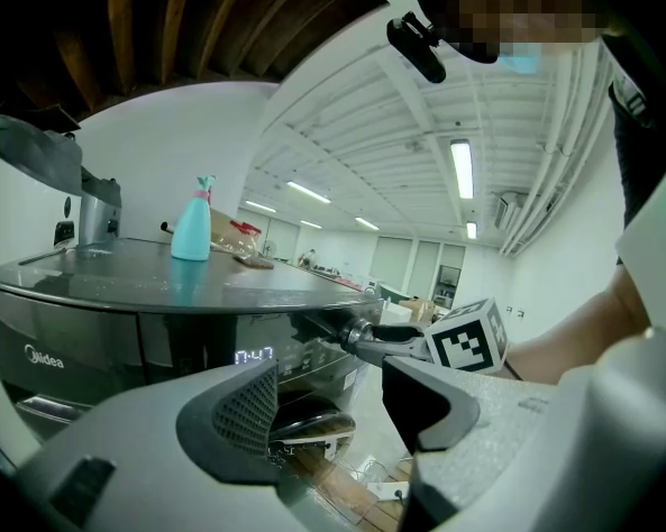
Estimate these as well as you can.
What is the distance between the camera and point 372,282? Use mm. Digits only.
5270
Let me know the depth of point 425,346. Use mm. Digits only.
176
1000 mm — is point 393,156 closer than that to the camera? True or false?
False.
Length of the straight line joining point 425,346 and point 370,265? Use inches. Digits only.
203.6
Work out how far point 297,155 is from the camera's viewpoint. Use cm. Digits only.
285.6
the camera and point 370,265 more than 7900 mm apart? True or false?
False.
